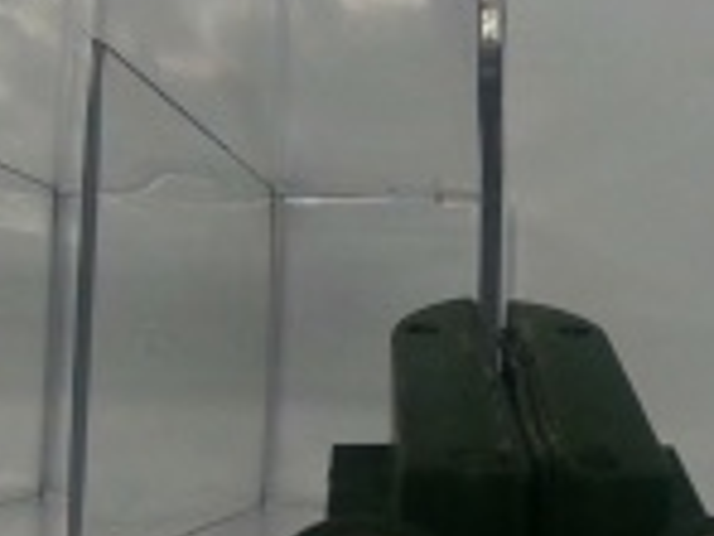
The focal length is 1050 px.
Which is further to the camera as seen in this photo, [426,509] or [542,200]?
[542,200]

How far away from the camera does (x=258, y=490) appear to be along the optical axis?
0.617 feet

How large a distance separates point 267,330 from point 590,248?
0.060 m

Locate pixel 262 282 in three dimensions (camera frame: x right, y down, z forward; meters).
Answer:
(-0.017, 0.003, 0.193)

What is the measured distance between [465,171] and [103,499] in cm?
8.9

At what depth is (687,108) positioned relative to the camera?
7.27 inches

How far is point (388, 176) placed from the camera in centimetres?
19.1

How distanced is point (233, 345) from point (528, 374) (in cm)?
10.7

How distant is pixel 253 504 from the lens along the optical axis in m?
0.188

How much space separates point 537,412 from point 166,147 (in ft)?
0.420

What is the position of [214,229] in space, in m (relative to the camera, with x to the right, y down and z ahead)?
(-0.026, -0.007, 0.196)

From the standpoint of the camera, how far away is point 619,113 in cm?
18.7

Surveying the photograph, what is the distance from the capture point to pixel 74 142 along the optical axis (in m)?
0.203

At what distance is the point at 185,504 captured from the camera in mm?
190

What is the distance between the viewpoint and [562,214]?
186mm

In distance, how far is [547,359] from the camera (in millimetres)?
94

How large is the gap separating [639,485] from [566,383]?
16mm

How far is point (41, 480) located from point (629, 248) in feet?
0.379

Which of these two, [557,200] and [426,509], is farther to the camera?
[557,200]

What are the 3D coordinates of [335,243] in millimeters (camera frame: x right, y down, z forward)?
(-4, -4, 192)
